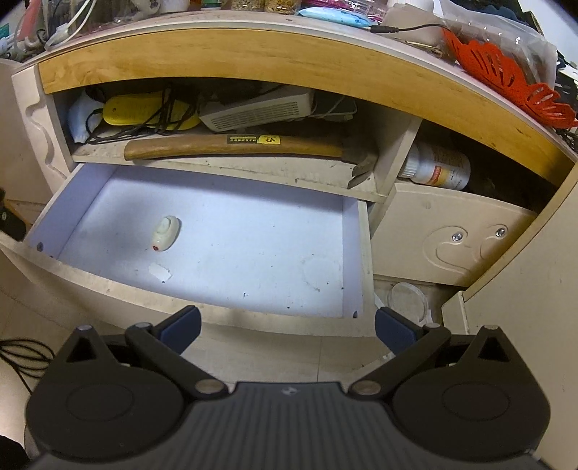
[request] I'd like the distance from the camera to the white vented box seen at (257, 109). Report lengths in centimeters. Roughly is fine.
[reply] Roughly 30 cm
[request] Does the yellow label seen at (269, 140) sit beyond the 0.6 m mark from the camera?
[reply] No
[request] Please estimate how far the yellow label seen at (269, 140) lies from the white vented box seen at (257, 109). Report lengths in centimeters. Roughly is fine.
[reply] Roughly 5 cm
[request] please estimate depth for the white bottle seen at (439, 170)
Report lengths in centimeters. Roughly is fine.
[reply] Roughly 30 cm
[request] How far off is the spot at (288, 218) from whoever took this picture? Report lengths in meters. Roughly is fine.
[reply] Roughly 0.38 m
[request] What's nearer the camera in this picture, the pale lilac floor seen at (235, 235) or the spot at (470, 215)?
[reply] The spot at (470, 215)
